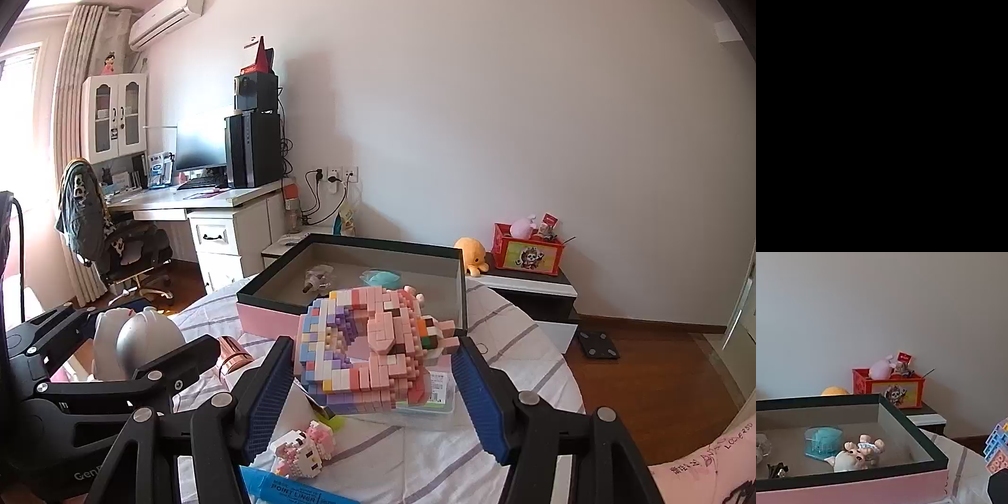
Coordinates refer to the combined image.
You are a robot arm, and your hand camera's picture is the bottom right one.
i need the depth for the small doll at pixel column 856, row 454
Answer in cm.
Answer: 35.2 centimeters
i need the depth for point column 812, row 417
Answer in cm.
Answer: 49.3 centimeters
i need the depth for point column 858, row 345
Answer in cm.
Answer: 155.9 centimeters
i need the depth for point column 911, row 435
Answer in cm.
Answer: 41.6 centimeters
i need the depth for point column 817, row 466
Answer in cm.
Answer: 37.5 centimeters
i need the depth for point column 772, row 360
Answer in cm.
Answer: 139.7 centimeters
